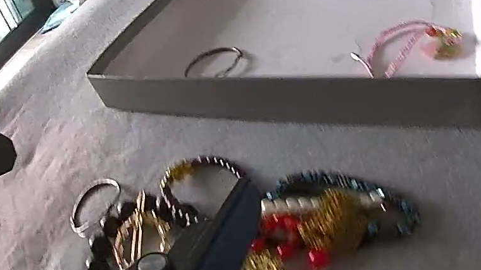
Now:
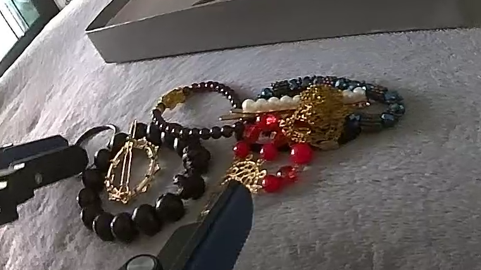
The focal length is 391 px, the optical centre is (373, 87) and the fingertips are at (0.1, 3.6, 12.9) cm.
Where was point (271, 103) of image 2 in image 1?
[290, 207]
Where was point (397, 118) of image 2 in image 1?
[412, 229]
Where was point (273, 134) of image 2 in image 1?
[290, 233]
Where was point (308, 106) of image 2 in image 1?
[327, 214]
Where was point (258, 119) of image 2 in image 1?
[276, 219]
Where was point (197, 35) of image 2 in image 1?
[205, 102]
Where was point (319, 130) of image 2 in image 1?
[338, 238]
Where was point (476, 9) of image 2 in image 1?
out of view
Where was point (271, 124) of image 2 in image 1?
[289, 225]
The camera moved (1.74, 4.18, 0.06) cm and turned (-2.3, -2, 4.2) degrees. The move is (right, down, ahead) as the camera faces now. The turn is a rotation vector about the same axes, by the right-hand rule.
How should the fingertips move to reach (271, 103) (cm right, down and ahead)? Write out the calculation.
Match in image 1: (290, 207)
Lens distortion: small
With the camera's turn undone = (290, 207) rotated by (2.3, 2, -4.2) degrees = (313, 194)
Shift in y = 194 - 103 = 91 px
Pixels from centre = 194 - 87 = 107 px
Depth = (focal length × move down - pixels from centre × move ahead) / shift = (391 × 4.18 - 107 × 0.06) / 91 = (1634.38 - 6.42) / 91 = 1627.96 / 91 = 17.9 cm
Right of the camera = (x - centre x) × depth / focal length = (271 - 373) × 17.9 / 391 = -4.7 cm
Down from the camera = (y - centre y) × depth / focal length = (103 - 87) × 17.9 / 391 = 0.7 cm
From the fingertips = (right, down, depth) - fingertips = (-4.7, 0.7, 17.9) - (0.1, 3.6, 12.9) = (-4.8, -2.9, 5.0) cm
Between the fingers? no
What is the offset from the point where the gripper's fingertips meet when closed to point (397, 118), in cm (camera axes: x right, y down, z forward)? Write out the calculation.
Match in image 1: (412, 229)
Lens distortion: too large to triangulate
Estimated depth ≈ 16.8 cm
Right of the camera = (x - centre x) × depth / focal length = (397 - 373) × 16.8 / 391 = 1.0 cm
Down from the camera = (y - centre y) × depth / focal length = (118 - 87) × 16.8 / 391 = 1.3 cm
From the fingertips = (right, down, depth) - fingertips = (1.0, 1.3, 16.8) - (0.1, 3.6, 12.9) = (0.9, -2.3, 3.9) cm
Between the fingers? no
